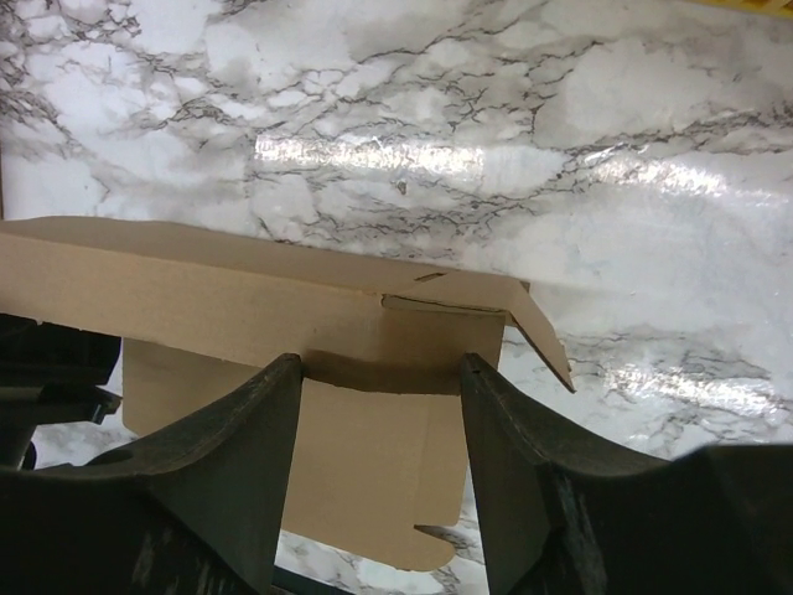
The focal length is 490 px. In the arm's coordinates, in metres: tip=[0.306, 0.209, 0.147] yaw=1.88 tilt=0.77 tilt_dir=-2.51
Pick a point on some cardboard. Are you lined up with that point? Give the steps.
Cardboard: at (207, 304)
Going straight down, the gripper lands at: (379, 364)
Offset right in the image: about -0.058 m
Offset up in the image: about 0.016 m
Image right, in the arm's axes = (cos(yaw), sin(yaw)) = (cos(1.88), sin(1.88)) = (-0.304, 0.953)
Image up, in the arm's axes = (-sin(yaw), cos(yaw)) = (-0.953, -0.304)
Move = offset right * image right + offset up * image up = -0.058 * (-0.304, 0.953) + 0.016 * (-0.953, -0.304) = (0.002, -0.060) m
New position = tip + move = (0.306, 0.209) + (0.002, -0.060) = (0.308, 0.149) m
Length of the move = sqrt(0.002^2 + (-0.060)^2) = 0.060 m
Lined up (within 0.02 m)? 0.060 >= 0.02, so no
